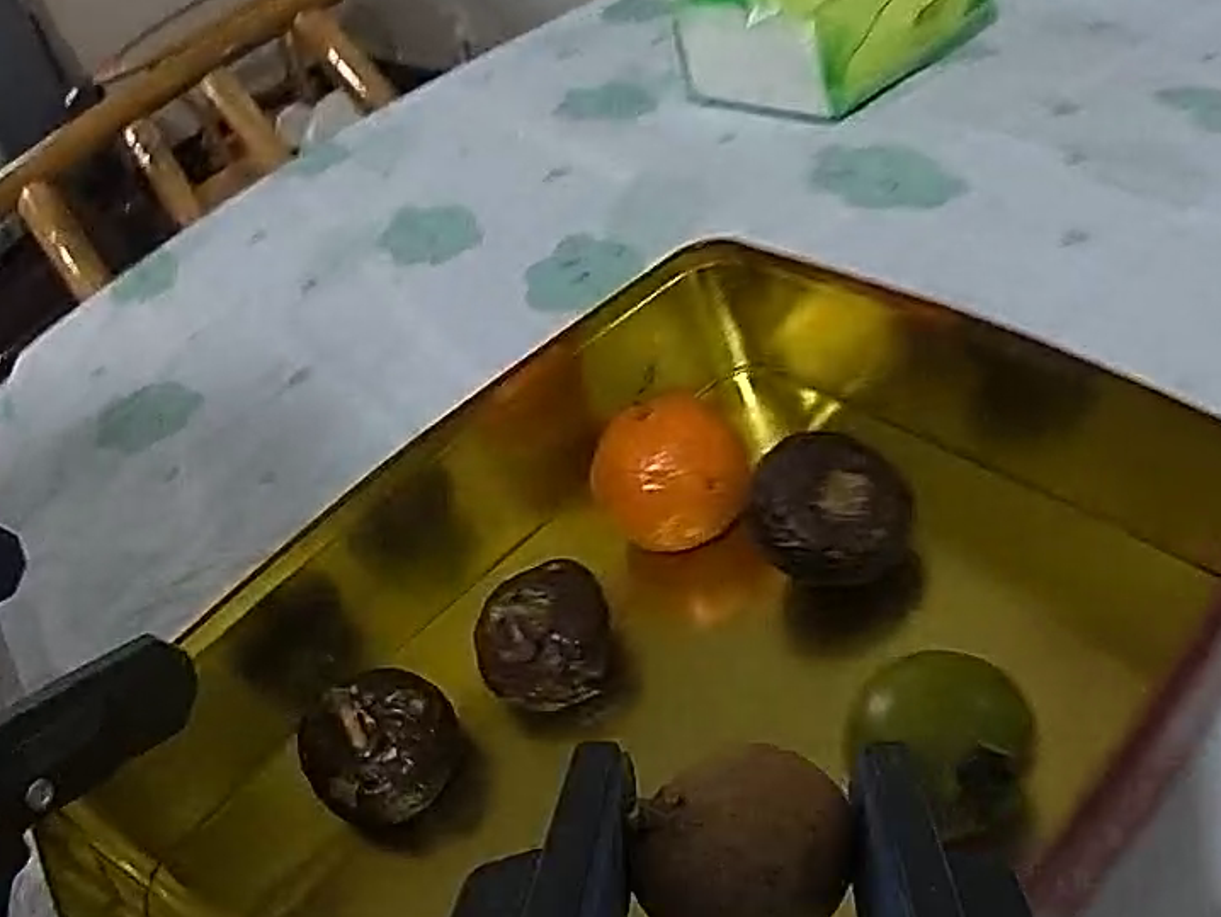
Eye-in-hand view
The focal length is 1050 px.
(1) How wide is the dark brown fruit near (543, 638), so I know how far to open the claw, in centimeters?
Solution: approx. 3.3cm
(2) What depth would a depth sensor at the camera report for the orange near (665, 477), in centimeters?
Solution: approx. 25.2cm
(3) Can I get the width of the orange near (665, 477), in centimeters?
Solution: approx. 3.7cm
